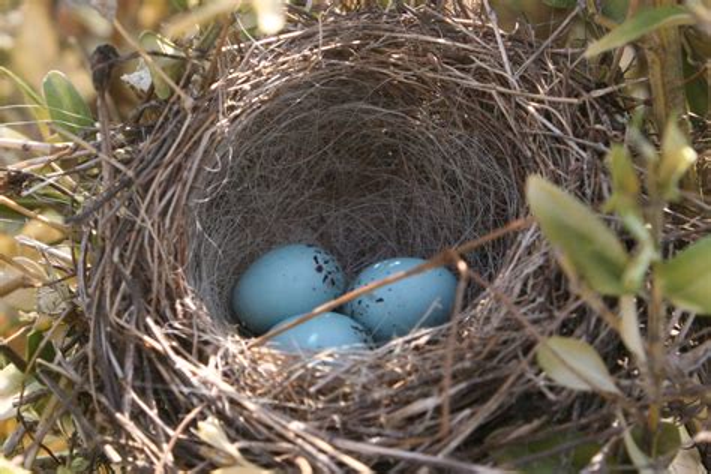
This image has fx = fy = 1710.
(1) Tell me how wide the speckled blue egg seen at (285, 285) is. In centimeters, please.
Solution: roughly 1.2 centimetres
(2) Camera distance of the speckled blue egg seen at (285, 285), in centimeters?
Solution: roughly 29.6 centimetres
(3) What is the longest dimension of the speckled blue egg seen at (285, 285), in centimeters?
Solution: roughly 2.0 centimetres
